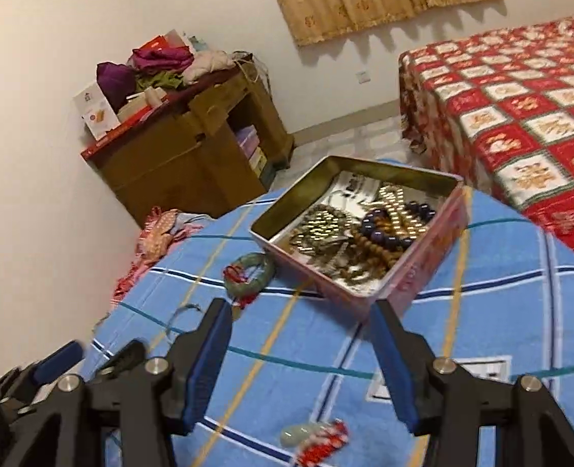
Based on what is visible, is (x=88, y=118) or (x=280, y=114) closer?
(x=88, y=118)

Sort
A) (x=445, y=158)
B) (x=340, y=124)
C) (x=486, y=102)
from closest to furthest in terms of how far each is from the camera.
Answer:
(x=486, y=102) → (x=445, y=158) → (x=340, y=124)

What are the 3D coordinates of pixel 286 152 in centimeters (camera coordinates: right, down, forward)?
(-0.3, -55.5, 210.1)

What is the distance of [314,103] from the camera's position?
212.5 centimetres

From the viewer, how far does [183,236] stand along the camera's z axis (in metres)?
1.281

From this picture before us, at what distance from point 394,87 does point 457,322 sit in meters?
2.140

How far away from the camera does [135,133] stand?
45.45 inches

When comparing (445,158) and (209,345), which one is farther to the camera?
(445,158)

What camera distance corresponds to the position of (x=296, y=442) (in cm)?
19.2

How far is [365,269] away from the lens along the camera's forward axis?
0.278 metres

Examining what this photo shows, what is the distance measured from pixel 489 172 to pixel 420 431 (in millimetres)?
420

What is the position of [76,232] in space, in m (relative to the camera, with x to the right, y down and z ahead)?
(-0.923, 0.001, 1.141)

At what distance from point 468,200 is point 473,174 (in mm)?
246

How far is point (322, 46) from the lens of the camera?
72.09 inches

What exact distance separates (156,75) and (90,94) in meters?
0.378

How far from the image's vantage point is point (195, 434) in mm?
226

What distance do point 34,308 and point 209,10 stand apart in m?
2.066

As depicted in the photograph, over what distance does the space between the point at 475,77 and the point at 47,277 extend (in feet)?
5.066

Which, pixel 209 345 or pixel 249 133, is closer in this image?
pixel 209 345

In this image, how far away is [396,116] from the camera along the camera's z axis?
6.677ft

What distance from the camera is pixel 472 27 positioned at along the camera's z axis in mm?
1496

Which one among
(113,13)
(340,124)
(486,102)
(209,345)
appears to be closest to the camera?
(209,345)

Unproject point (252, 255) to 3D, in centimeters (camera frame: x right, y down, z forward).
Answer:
(-4.3, 2.7, 38.0)
